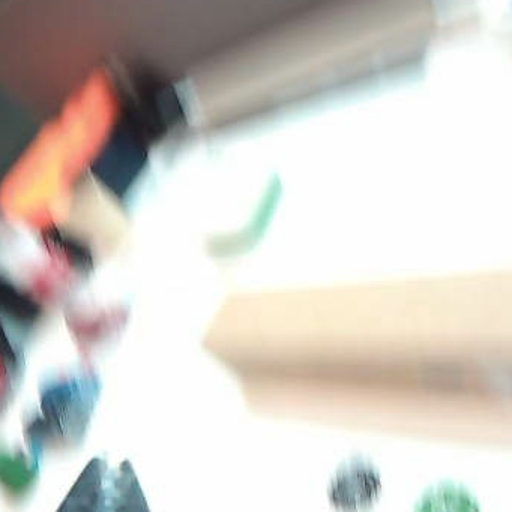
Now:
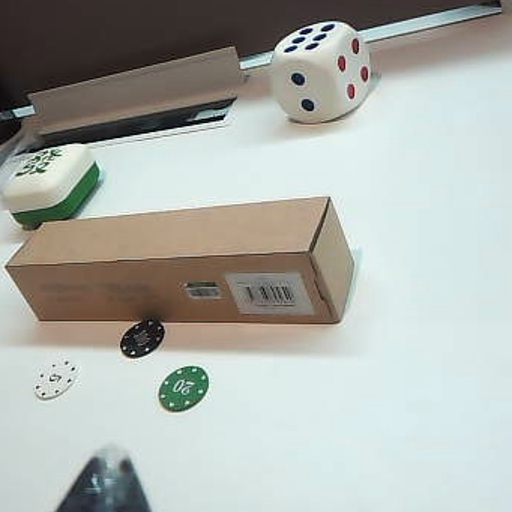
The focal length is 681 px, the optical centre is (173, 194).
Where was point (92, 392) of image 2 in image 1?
[325, 503]
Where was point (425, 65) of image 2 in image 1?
out of view
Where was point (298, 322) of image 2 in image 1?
out of view
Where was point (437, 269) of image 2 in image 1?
out of view
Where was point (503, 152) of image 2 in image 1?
out of view
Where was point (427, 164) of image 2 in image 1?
out of view
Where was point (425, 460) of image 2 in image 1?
out of view
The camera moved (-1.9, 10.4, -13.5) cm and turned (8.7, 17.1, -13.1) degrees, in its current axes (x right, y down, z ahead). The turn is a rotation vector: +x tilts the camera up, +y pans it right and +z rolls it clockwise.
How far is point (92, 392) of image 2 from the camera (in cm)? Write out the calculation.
In image 1: (325, 503)
Lens distortion: small
Corrected for the turn = (325, 503) rotated by (-8.7, -17.1, 13.1) degrees = (32, 641)
Parallax in y = 641 - 392 = 249 px
Pixels from centre = 641 - 194 = 447 px
Depth = (focal length * move down - pixels from centre * move ahead) / parallax = (681 * 10.4 - 447 * (-13.5)) / 249 = (7082.4 - (-6034.5)) / 249 = 13116.9 / 249 = 52.7 cm
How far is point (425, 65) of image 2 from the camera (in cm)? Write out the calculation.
In image 1: out of view, so can't triangulate
Depth ~ 74.8 cm
